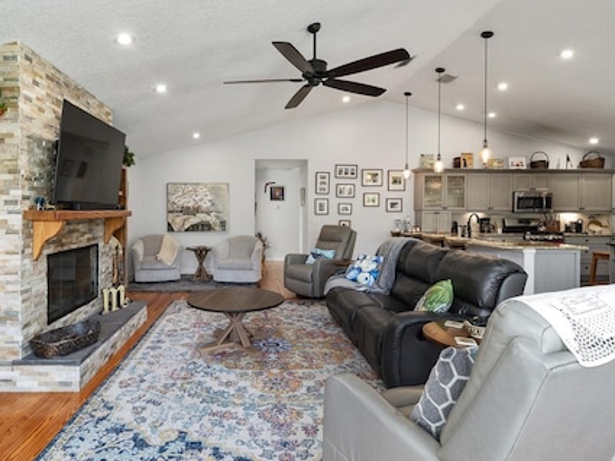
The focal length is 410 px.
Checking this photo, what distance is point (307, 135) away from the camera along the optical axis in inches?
315

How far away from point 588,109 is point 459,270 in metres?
5.07

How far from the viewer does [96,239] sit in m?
4.08

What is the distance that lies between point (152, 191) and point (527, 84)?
20.8ft

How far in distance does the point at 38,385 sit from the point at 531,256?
194 inches

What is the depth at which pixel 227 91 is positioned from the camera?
4848mm

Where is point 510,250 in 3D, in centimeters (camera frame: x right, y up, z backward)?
(233, -22, -520)

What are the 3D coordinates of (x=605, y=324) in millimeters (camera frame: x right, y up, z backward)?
(722, -229, -1133)

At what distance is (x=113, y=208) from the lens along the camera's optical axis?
4.10 m

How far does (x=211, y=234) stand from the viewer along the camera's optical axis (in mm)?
7729

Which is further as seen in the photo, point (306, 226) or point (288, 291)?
point (306, 226)

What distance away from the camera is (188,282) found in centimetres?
673

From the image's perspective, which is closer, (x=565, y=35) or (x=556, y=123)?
(x=565, y=35)

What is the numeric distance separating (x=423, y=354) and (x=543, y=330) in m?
1.89

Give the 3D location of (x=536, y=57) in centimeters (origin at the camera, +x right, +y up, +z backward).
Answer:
(272, 211, -531)

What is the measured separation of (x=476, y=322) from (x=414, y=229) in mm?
5603

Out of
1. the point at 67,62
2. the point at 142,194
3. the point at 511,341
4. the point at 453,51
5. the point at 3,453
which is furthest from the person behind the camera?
the point at 142,194

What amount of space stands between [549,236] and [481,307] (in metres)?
5.83

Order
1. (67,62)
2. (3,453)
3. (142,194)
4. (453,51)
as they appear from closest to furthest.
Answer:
(3,453) < (67,62) < (453,51) < (142,194)

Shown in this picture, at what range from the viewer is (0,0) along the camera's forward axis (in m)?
2.03

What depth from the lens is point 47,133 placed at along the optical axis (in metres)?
2.99

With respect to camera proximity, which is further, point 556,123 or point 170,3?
point 556,123

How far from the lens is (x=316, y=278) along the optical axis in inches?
227
